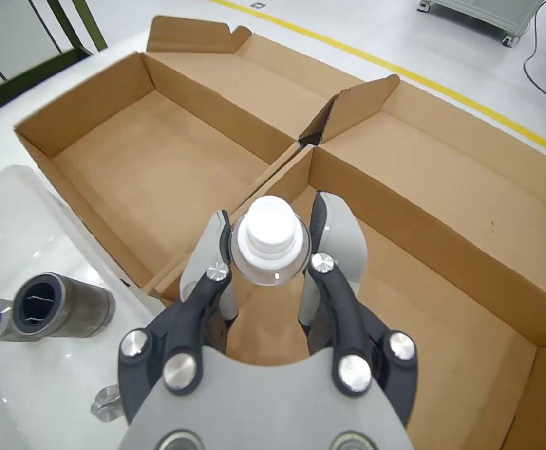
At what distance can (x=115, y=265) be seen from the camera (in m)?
0.192

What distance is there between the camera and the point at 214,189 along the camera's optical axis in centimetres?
30.7

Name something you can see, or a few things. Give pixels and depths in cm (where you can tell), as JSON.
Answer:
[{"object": "dark sleeve", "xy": [62, 307], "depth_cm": 18.7}, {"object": "clear tray", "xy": [23, 207]}]

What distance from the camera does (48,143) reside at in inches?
12.80

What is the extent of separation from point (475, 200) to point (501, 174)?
5.23 inches

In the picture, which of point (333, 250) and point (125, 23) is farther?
point (125, 23)

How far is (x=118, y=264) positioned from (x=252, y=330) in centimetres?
13.7

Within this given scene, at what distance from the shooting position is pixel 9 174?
21.3cm

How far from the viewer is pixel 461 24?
5.893 ft

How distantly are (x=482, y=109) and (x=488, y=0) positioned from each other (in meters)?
1.163

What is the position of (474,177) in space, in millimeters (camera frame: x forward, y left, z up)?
(291, -263, 62)

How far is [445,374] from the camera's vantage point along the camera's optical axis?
0.711 ft

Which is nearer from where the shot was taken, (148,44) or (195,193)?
(195,193)

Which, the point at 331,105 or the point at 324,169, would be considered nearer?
the point at 331,105

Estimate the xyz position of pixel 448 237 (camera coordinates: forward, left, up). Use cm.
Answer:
(21.5, -16.5, -1.2)

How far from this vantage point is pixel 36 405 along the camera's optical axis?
21.5 centimetres

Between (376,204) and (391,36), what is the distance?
219.8 cm

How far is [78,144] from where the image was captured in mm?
349
